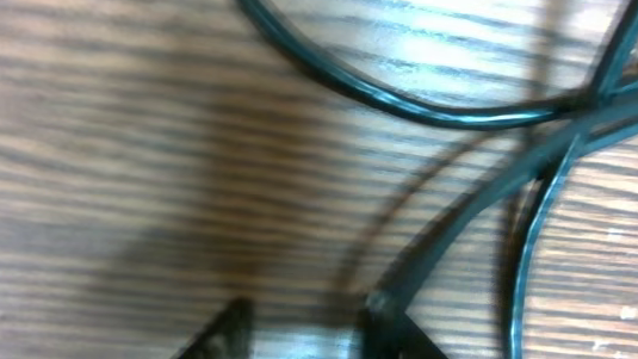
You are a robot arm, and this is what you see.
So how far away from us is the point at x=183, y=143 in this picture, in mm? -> 85 mm
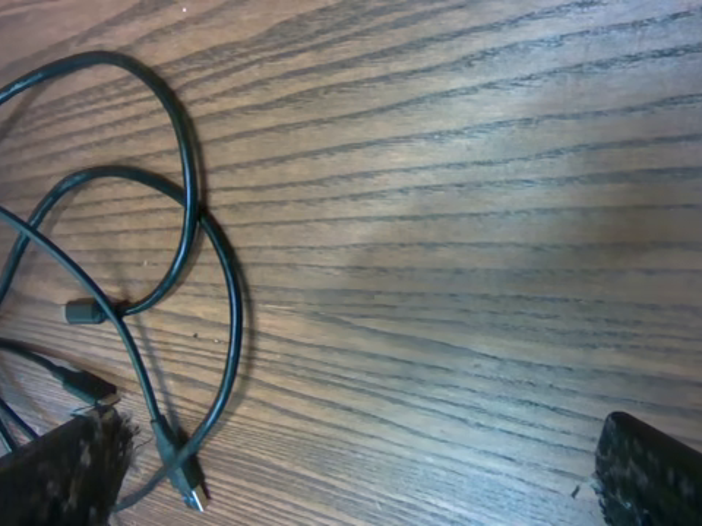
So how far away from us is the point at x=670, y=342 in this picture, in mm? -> 129 mm
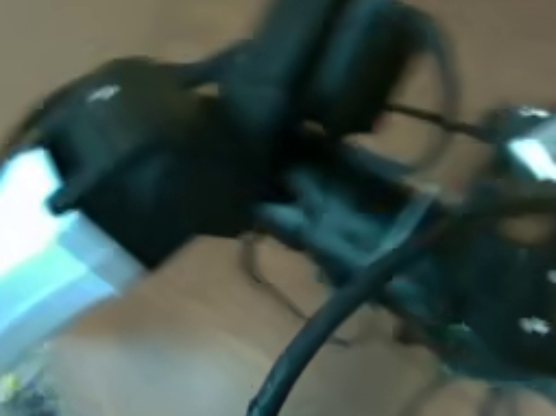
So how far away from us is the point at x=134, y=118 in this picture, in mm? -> 275 mm
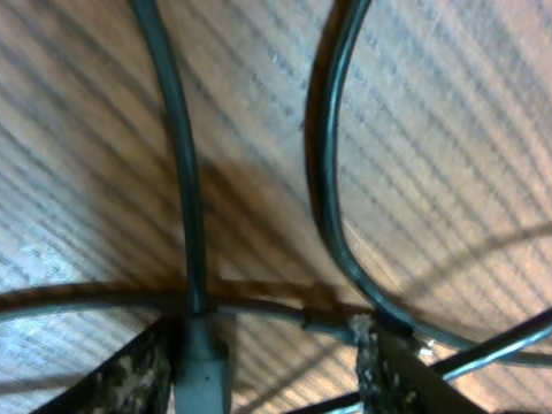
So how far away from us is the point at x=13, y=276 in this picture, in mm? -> 78 mm
